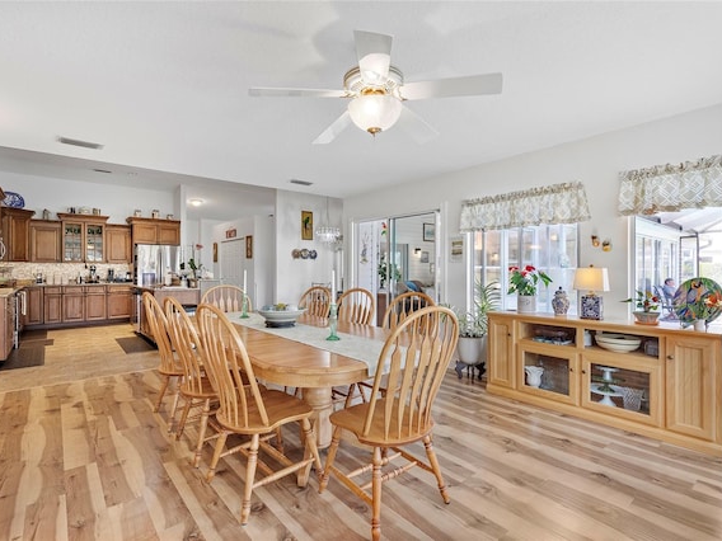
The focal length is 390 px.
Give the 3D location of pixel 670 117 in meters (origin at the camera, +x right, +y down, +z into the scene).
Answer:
(2.44, -1.21, 3.05)

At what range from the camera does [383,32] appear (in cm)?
202

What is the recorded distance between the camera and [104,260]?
24.8ft

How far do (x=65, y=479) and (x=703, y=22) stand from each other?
4099 mm

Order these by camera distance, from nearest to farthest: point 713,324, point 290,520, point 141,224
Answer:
point 290,520, point 713,324, point 141,224

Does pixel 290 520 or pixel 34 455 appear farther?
pixel 34 455

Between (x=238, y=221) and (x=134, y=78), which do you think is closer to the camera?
(x=134, y=78)

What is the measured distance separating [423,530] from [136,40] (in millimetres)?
2853

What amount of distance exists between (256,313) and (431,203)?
106 inches

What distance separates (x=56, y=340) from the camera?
19.4 ft

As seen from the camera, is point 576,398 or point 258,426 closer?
point 258,426

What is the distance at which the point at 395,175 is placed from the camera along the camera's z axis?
5.02m

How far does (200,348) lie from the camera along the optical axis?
2.01 metres

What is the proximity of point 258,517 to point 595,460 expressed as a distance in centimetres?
202

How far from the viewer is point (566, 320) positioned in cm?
318

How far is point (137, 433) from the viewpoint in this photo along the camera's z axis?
270 centimetres

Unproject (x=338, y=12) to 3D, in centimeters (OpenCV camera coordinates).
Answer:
(-11, -124, 184)

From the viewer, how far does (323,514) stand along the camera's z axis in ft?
6.05

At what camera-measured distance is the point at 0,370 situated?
430 cm

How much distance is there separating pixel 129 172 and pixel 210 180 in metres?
1.24

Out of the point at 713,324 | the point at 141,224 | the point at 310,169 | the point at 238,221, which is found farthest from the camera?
the point at 238,221

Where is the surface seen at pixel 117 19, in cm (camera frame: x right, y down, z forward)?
(-120, -124, 190)

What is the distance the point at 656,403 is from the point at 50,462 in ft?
13.0
